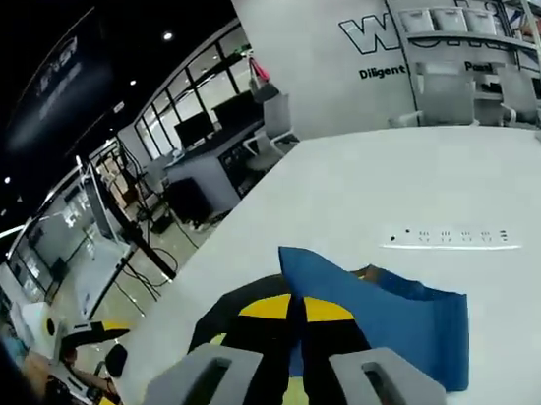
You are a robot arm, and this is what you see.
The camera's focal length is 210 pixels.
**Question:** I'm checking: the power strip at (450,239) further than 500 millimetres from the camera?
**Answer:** no

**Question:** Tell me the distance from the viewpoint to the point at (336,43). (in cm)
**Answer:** 173.1 centimetres

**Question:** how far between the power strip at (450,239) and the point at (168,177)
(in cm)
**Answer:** 281.9 centimetres

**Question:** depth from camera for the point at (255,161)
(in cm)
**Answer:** 201.3 centimetres

